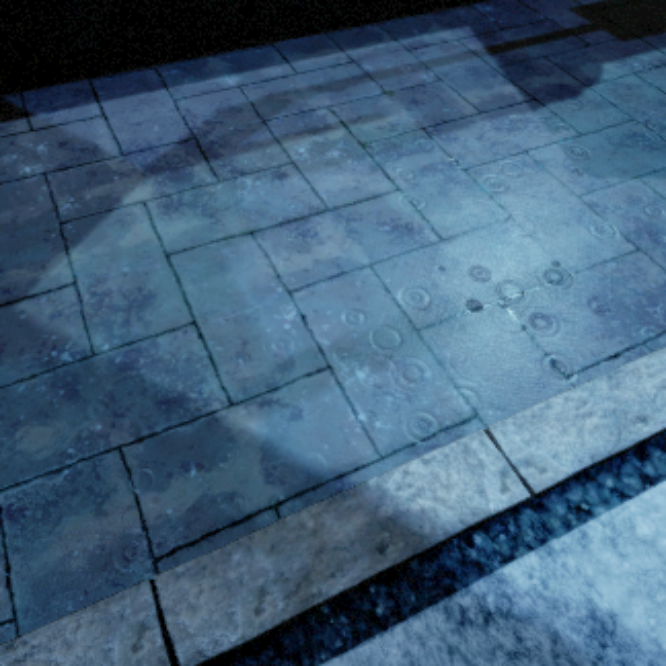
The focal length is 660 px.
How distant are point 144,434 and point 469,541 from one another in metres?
1.17

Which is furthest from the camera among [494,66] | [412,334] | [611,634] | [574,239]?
[494,66]

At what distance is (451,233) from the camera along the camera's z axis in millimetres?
3206

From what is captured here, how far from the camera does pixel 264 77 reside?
3.97 m

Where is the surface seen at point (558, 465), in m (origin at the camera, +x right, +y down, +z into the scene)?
(0.78, 0.43, 2.49)

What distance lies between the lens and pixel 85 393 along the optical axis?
252 cm

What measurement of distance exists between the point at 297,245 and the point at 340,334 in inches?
21.3

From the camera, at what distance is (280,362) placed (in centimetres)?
268

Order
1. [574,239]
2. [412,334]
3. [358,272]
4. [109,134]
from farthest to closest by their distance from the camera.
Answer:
[109,134] → [574,239] → [358,272] → [412,334]

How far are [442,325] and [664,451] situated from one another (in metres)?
0.91

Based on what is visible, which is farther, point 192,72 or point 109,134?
point 192,72

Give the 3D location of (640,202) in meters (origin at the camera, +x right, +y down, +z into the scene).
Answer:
(1.58, -0.70, 3.45)

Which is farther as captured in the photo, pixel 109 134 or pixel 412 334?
pixel 109 134

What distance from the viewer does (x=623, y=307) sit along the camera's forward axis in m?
3.00

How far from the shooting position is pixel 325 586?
218cm

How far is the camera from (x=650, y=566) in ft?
7.67

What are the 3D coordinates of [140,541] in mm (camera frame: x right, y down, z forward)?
(-625, 642, 2229)

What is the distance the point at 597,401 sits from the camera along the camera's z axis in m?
2.66

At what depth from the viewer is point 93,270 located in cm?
289

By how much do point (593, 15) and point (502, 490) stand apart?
4.03m

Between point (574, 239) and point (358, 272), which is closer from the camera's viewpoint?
point (358, 272)

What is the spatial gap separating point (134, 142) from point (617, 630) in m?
3.00

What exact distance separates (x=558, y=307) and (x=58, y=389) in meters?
2.10
